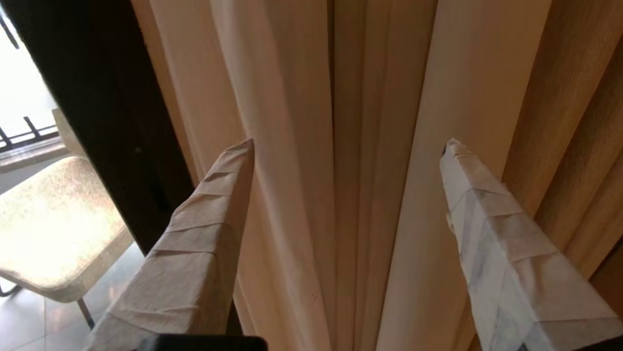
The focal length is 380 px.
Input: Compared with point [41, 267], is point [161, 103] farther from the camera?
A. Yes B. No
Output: B.
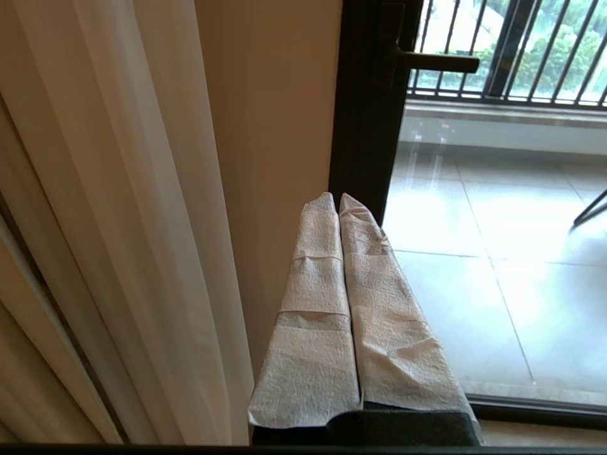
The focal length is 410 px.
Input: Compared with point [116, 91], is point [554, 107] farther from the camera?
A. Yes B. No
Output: A.
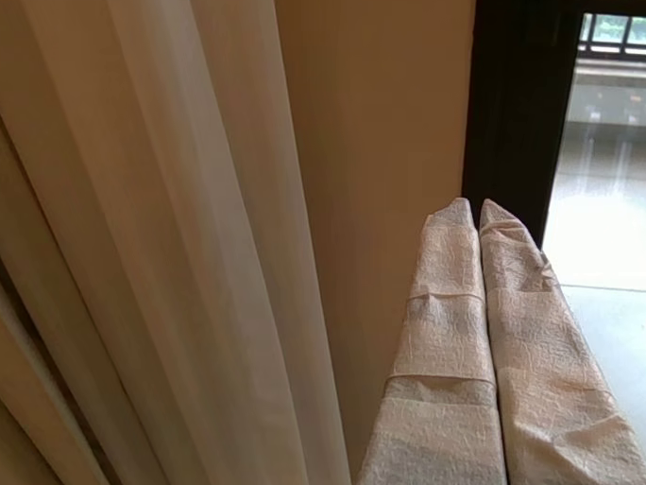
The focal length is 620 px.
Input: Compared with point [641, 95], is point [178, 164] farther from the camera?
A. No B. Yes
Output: A.
